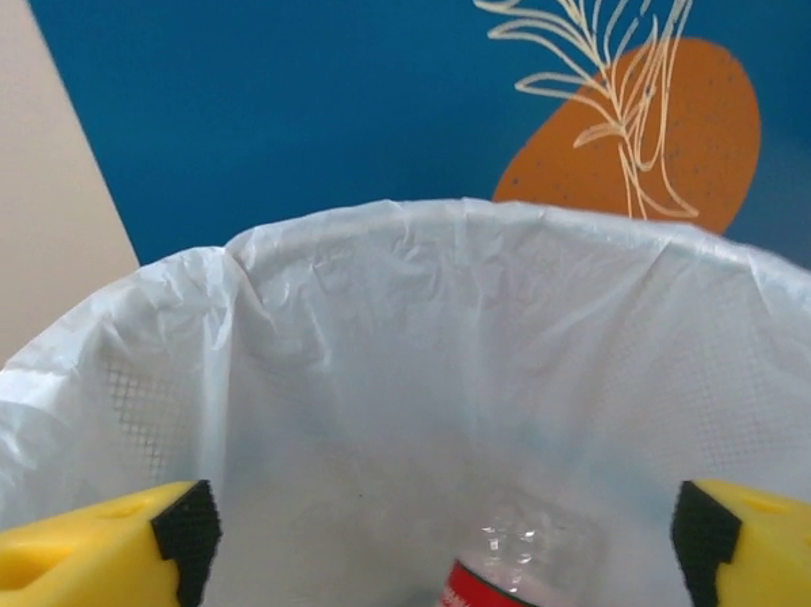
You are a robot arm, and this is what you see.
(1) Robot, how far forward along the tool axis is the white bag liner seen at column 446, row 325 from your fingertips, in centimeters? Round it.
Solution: 11 cm
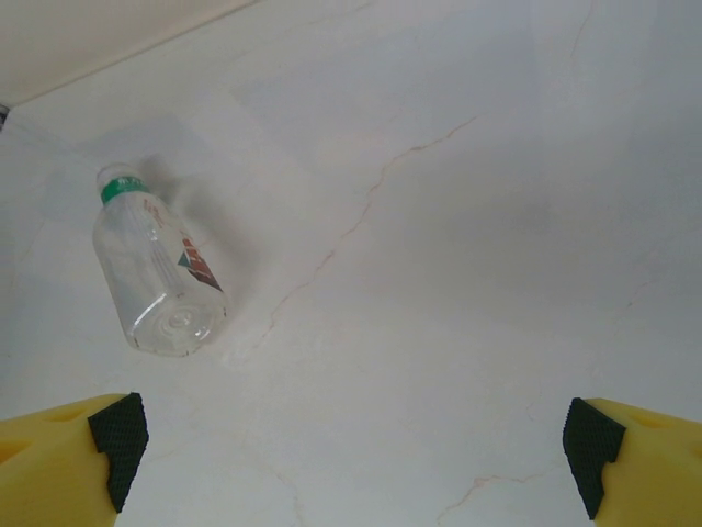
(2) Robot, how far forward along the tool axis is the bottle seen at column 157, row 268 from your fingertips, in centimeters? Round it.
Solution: 19 cm
